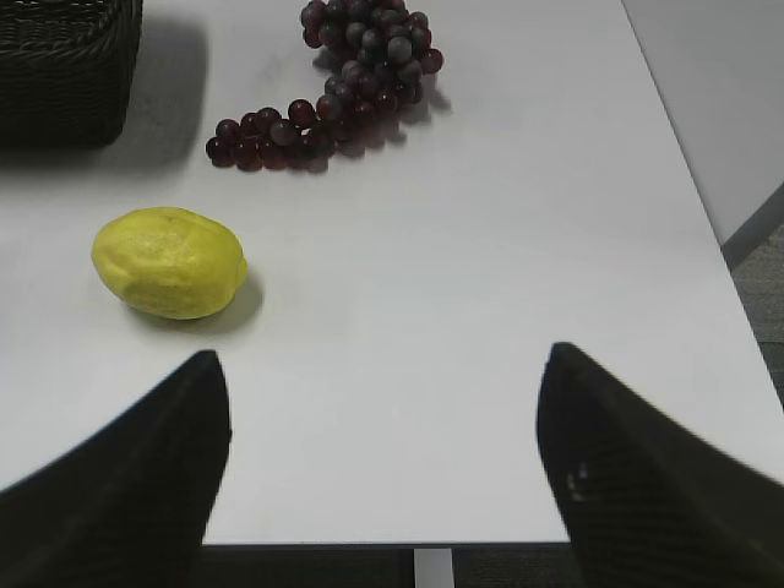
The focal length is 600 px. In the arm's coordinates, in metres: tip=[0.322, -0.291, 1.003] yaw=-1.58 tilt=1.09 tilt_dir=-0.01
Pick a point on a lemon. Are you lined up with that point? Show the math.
Lemon: at (175, 263)
Where the gripper would land, going straight down: below the image
Offset right in the image ~ -0.112 m
Offset up in the image ~ 0.153 m
Image right, in the arm's axes = (cos(yaw), sin(yaw)) = (cos(-1.58), sin(-1.58)) = (-0.009, -1.000)
Image up, in the arm's axes = (-sin(yaw), cos(yaw)) = (1.000, -0.009)
Move = offset right * image right + offset up * image up = -0.112 * (-0.009, -1.000) + 0.153 * (1.000, -0.009) = (0.154, 0.111) m
Goal = tip + move = (0.322, -0.291) + (0.154, 0.111) = (0.476, -0.180) m
Length of the move = sqrt(0.154**2 + 0.111**2) = 0.190 m
Lined up (within 0.02 m)? 0.190 >= 0.02, so no
